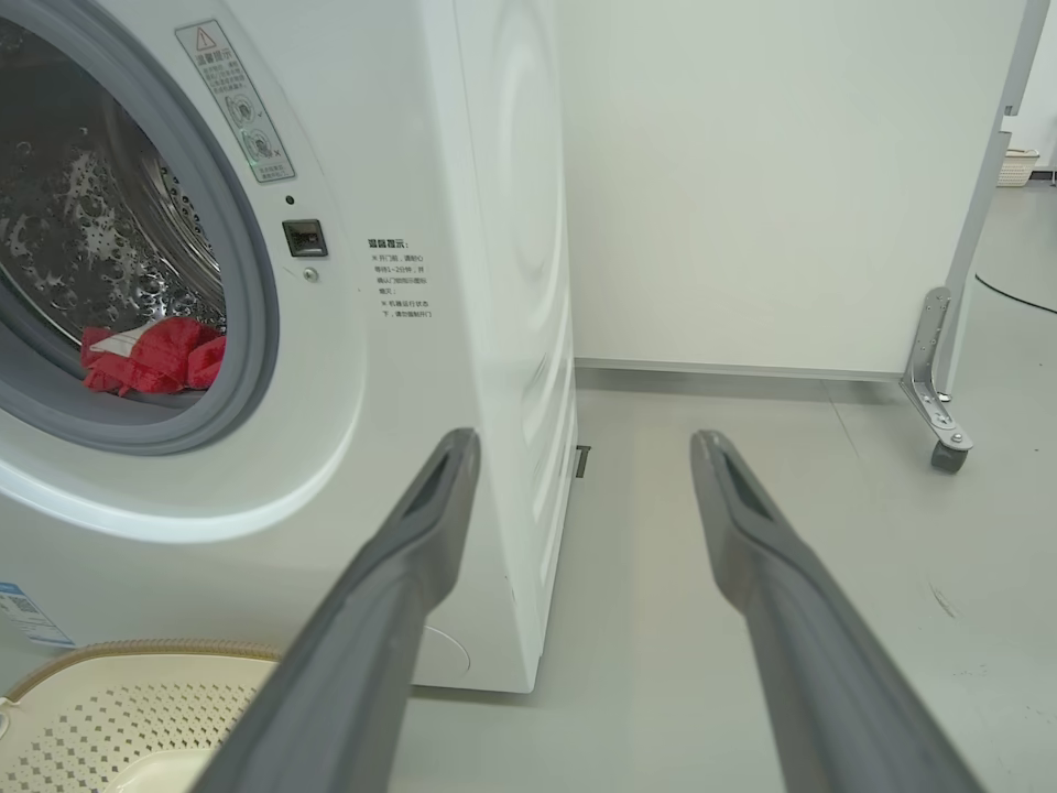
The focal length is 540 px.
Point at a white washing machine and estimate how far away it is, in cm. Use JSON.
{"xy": [268, 166], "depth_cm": 27.9}
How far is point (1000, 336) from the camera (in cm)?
112.6
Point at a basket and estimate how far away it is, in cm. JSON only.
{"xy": [120, 714], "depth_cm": 45.2}
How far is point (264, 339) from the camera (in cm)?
33.3
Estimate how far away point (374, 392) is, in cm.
32.7
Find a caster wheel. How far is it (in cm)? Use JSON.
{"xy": [947, 458], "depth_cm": 76.2}
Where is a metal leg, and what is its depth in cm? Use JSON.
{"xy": [918, 383], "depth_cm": 85.8}
